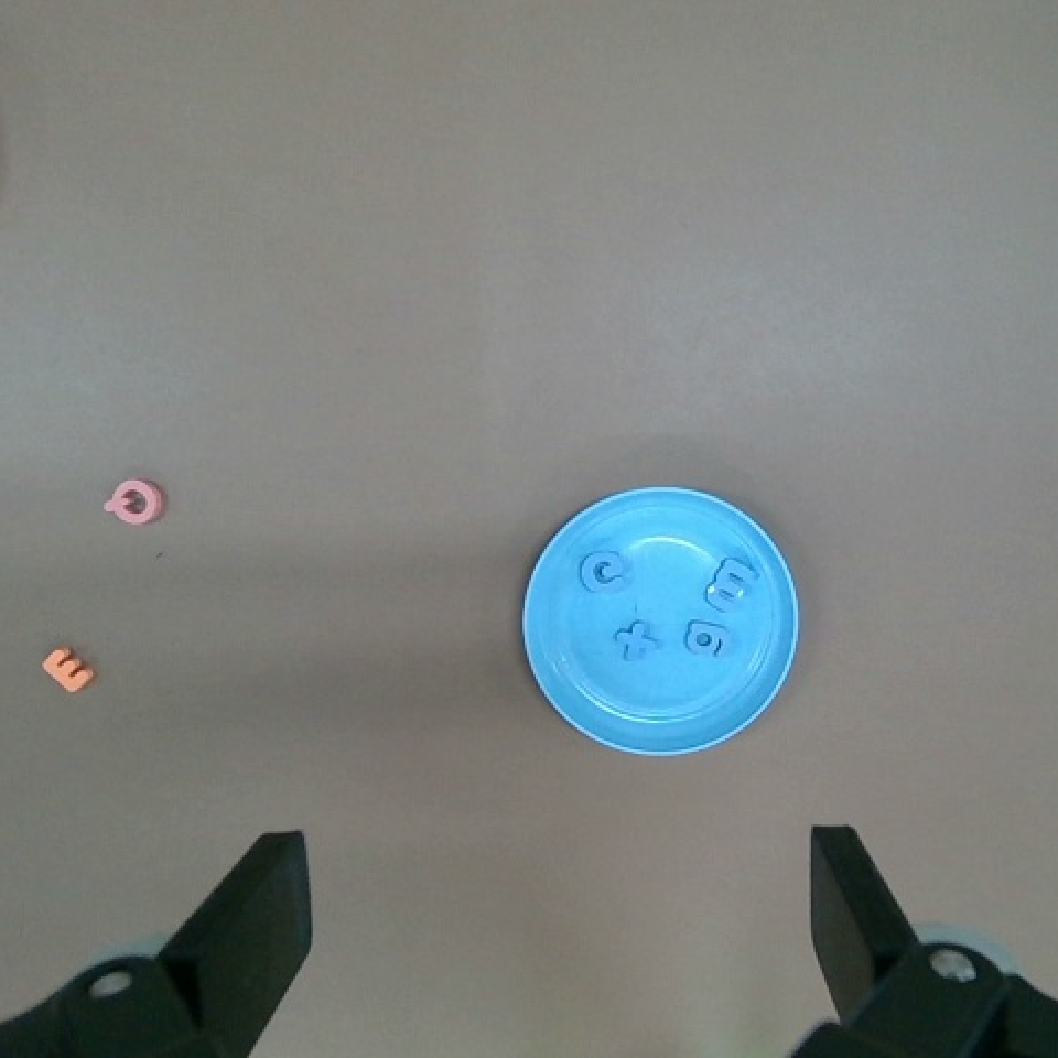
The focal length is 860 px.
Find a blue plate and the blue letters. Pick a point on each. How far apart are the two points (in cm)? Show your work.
Blue plate: at (567, 660), depth ≈ 63.3 cm
Blue letters: at (704, 640), depth ≈ 63.1 cm
Gap in the image plane ≈ 10.2 cm
Depth gap = 63.3 - 63.1 = 0.2 cm
Straight-line distance = sqrt(gap in the image plane^2 + depth gap^2) = sqrt(10.2^2 + 0.2^2) = 10.2 cm
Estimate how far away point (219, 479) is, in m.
0.626
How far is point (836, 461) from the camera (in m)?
0.622
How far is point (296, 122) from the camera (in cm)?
59.3
